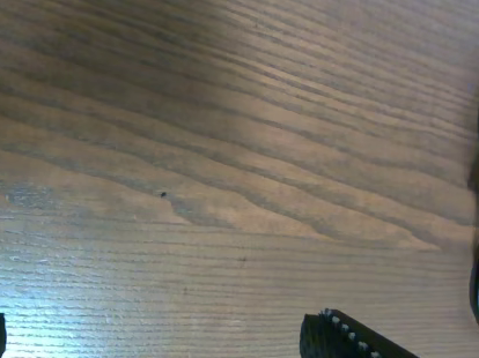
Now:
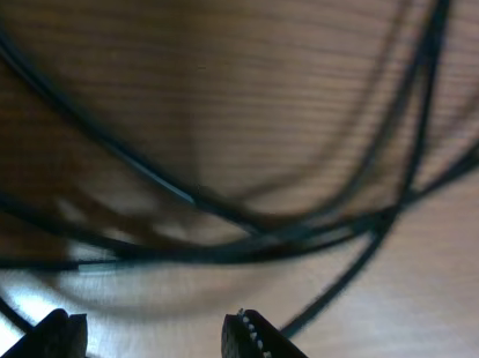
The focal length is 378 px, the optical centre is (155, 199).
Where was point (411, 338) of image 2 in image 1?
out of view
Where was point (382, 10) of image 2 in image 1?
[387, 272]
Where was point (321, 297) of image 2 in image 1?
out of view
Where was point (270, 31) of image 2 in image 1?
[337, 287]
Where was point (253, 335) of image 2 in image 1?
on the gripper
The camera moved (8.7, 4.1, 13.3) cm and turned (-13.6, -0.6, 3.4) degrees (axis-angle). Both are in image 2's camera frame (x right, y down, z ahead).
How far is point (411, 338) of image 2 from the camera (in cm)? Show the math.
In image 1: out of view, so can't triangulate
Depth ≈ 17.8 cm
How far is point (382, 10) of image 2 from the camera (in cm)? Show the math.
In image 1: (387, 272)
Lens distortion: small
Corrected for the turn = (387, 272) rotated by (13.6, 0.6, -3.4) degrees = (391, 168)
Parallax in y = 168 − 10 = 158 px
Pixels from centre = 168 − 199 = -31 px
Depth = (focal length × move down − pixels from centre × move ahead) / parallax = (378 × 4.1 − (-31) × 13.3) / 158 = (1549.8 − (-412.3)) / 158 = 1962.1 / 158 = 12.4 cm
